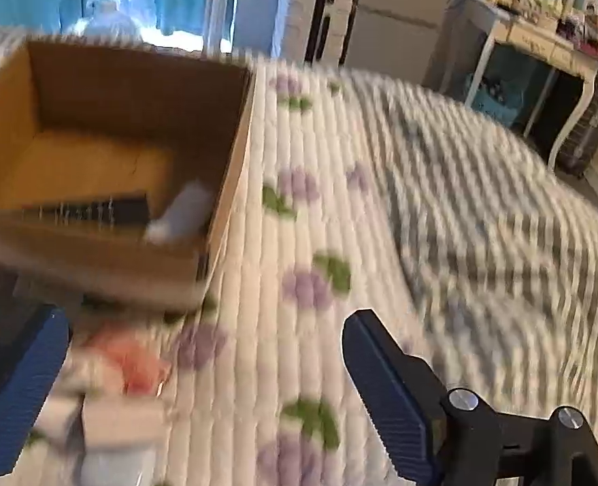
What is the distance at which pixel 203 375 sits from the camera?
0.923 feet

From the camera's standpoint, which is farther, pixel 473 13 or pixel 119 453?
pixel 473 13

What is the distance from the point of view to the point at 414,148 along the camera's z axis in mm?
484

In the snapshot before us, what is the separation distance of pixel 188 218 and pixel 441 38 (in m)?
1.966

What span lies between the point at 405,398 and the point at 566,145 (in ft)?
7.927

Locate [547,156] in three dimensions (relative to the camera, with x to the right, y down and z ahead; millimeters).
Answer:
(1420, -423, 2016)

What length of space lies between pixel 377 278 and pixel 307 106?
0.236 m

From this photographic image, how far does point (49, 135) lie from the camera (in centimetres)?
36.5

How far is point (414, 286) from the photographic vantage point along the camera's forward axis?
1.150 feet

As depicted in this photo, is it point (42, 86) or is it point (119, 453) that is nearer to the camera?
point (119, 453)

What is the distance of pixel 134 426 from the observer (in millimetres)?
248

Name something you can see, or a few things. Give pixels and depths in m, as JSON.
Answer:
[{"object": "grey striped blanket", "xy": [479, 204], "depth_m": 0.417}, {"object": "white container", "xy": [114, 473], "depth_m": 0.219}, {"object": "open cardboard box", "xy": [138, 95], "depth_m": 0.347}, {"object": "white bottle", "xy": [182, 209], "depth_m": 0.332}, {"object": "dark hairbrush", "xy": [98, 209], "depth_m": 0.315}]

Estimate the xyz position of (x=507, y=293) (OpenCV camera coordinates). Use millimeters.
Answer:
(193, 49, 350)

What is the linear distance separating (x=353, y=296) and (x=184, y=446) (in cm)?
17.0

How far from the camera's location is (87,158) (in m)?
0.360

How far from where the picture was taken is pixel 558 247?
36.5cm

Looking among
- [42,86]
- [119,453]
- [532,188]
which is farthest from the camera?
[532,188]

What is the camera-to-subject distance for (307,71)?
0.537 meters
